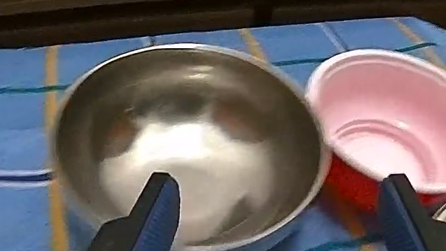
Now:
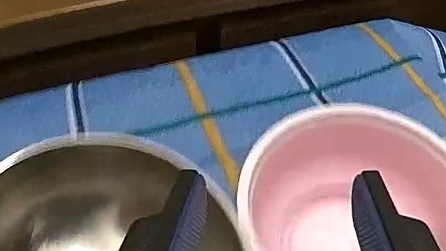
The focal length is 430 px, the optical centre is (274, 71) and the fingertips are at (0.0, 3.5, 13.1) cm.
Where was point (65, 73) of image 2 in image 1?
[139, 27]
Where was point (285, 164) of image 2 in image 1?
[339, 91]
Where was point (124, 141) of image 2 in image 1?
[221, 51]
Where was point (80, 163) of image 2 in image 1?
[177, 67]
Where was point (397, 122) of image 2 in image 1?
[427, 67]
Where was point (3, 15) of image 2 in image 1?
out of view
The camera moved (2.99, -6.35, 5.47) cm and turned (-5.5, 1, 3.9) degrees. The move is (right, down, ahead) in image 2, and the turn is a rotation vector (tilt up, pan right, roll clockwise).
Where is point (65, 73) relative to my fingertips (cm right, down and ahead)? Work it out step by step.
In image 1: (139, 27)
Lens distortion: large, but it has little effect on this depth
With the camera's turn undone = (139, 27) rotated by (5.5, -1, -3.9) degrees = (125, -6)
Shift in y = -6 − 73 = -79 px
Pixels from centre = -6 − 71 = -77 px
Depth = (focal length × move down − pixels from centre × move ahead) ÷ shift = (430 × (-6.35) − (-77) × 5.47) ÷ (-79) = (-2730.5 − (-421.19)) ÷ (-79) = -2309.31 ÷ (-79) = 29.2 cm
Right of the camera ≈ -15.5 cm
Down from the camera ≈ 0.2 cm
Offset = (right, down, depth) − fingertips = (-15.5, 0.2, 29.2) − (0.0, 3.5, 13.1) = (-15.5, -3.3, 16.1) cm
If I closed now, would that point be between the fingertips? no
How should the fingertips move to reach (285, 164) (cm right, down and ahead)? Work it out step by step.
In image 1: (339, 91)
Lens distortion: small
With the camera's turn undone = (339, 91) rotated by (5.5, -1, -3.9) degrees = (331, 46)
Shift in y = 46 − 164 = -118 px
Pixels from centre = 46 − 71 = -25 px
Depth = (focal length × move down − pixels from centre × move ahead) ÷ shift = (430 × (-6.35) − (-25) × 5.47) ÷ (-118) = (-2730.5 − (-136.75)) ÷ (-118) = -2593.75 ÷ (-118) = 22.0 cm
Right of the camera = (x − centre x) × depth ÷ focal length = (285 − 274) × 22.0 ÷ 430 = 0.6 cm
Down from the camera = (y − centre y) × depth ÷ focal length = (164 − 71) × 22.0 ÷ 430 = 4.8 cm
Offset = (right, down, depth) − fingertips = (0.6, 4.8, 22.0) − (0.0, 3.5, 13.1) = (0.6, 1.3, 8.9) cm
If I closed now, would that point be between the fingertips? no
